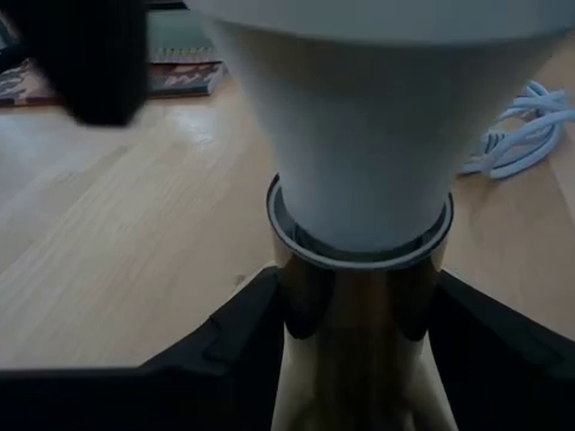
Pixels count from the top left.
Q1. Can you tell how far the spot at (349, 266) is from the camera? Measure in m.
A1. 0.072m

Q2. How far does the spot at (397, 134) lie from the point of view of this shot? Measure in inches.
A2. 2.0in

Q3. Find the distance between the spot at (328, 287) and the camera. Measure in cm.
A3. 7.7cm

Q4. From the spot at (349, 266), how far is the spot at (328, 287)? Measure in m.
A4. 0.008m

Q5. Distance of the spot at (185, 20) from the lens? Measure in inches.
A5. 17.8in

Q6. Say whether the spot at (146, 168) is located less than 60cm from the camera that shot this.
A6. Yes

